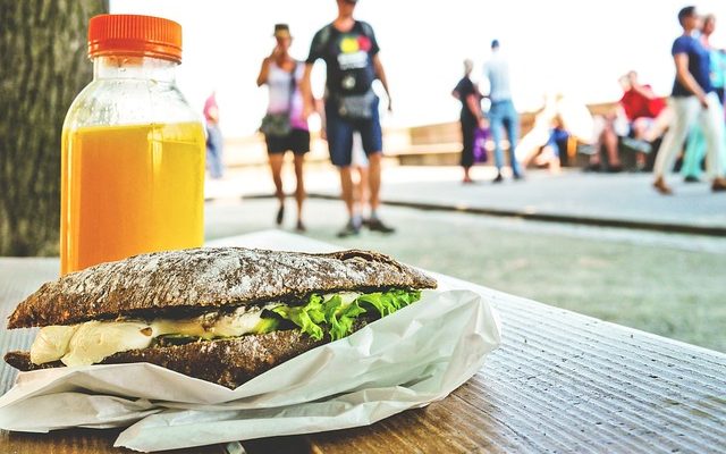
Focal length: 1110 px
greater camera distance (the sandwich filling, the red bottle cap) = the red bottle cap
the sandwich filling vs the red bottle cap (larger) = the sandwich filling
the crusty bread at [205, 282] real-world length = 182 millimetres
